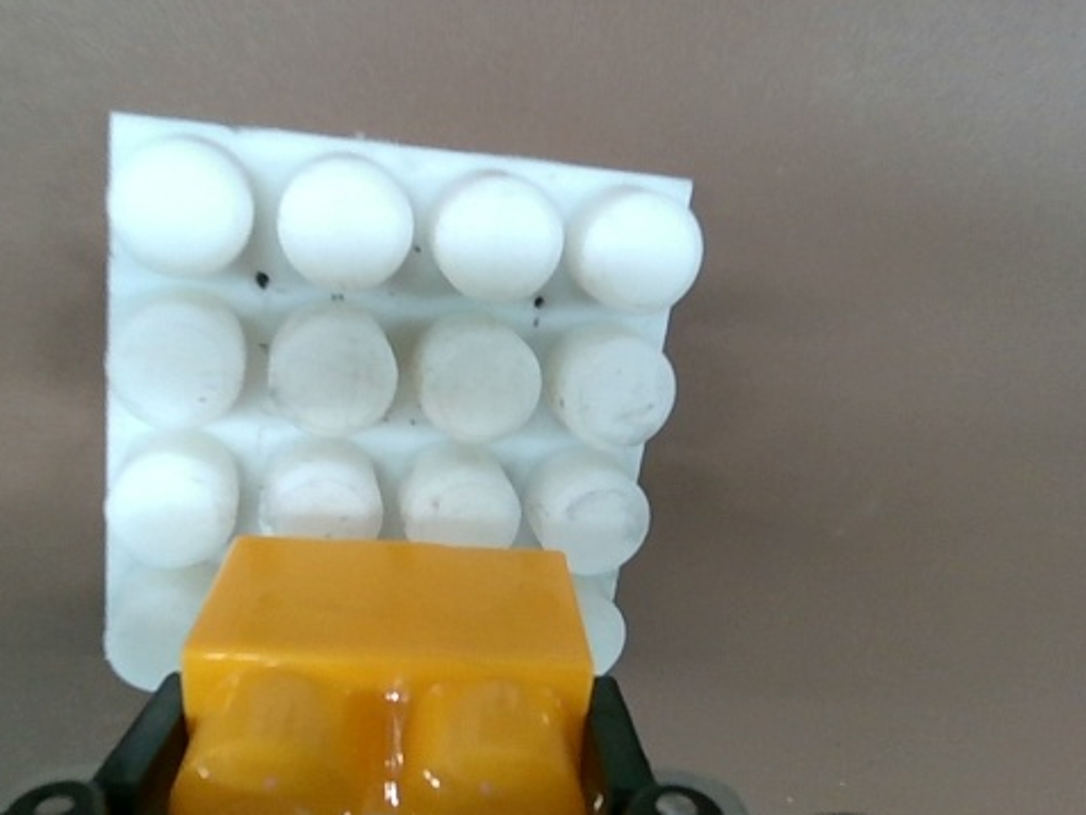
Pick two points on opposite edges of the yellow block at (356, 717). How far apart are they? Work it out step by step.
Real size ~ 6.0 cm
Edge pixels: (185, 714), (583, 722)
Size in pixels = sqrt((583 - 185)**2 + (722 - 714)**2) = 398 px
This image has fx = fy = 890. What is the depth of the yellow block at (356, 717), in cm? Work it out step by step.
Distance from the camera = focal length * real size / size in pixels = 890 * 6.0 / 398 = 13.4 cm
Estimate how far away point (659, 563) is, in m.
0.241
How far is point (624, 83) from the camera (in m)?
0.200
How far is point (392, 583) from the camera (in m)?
0.149
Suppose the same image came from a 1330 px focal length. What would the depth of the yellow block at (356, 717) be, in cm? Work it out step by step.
Distance from the camera = focal length * real size / size in pixels = 1330 * 6.0 / 398 = 20.1 cm
